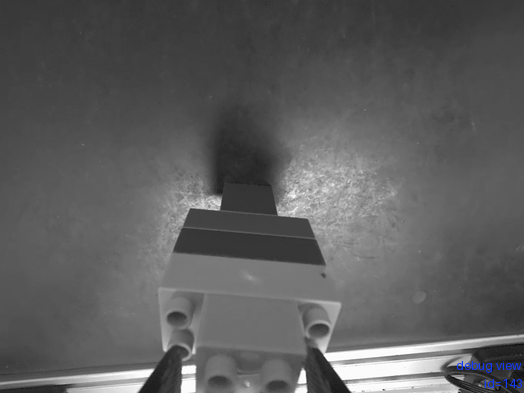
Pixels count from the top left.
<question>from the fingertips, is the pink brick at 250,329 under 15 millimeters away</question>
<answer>No.</answer>
